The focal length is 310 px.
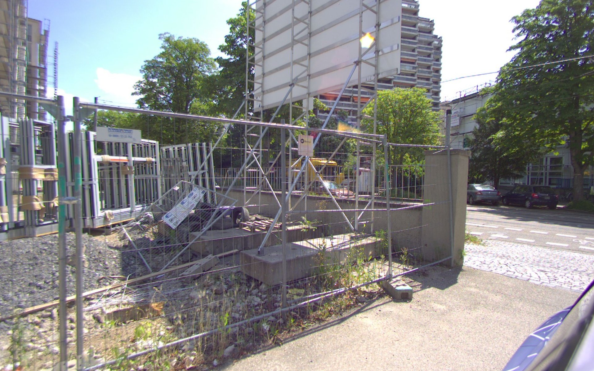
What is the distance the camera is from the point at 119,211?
8.26m

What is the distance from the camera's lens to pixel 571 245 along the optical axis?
8.52 metres

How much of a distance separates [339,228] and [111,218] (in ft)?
19.2

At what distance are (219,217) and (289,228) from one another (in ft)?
4.99

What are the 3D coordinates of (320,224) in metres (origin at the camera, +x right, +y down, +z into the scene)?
(0.58, 0.92, 7.53)

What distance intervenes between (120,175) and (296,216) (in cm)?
509

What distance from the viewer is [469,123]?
3787 centimetres

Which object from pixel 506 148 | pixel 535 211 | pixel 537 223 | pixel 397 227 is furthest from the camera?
pixel 506 148

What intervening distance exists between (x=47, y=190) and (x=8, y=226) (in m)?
1.14

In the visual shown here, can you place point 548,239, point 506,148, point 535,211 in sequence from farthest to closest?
point 506,148 > point 535,211 > point 548,239

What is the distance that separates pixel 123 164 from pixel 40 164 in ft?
8.00

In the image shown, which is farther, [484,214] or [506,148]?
[506,148]

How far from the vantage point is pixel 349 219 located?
5.88 meters

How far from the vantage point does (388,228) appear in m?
6.23

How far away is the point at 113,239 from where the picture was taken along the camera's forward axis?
23.5 ft

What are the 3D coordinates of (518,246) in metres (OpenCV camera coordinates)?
(5.77, 1.53, 8.13)

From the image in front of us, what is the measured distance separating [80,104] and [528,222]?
14.8 metres

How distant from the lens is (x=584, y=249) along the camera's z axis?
8.10 m

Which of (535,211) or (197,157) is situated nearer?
(197,157)

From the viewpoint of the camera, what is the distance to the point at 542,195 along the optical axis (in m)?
19.5

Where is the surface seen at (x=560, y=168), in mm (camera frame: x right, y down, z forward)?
(25032, -1529, 29506)

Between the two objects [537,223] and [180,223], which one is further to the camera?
[537,223]

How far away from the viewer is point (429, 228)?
18.0 feet
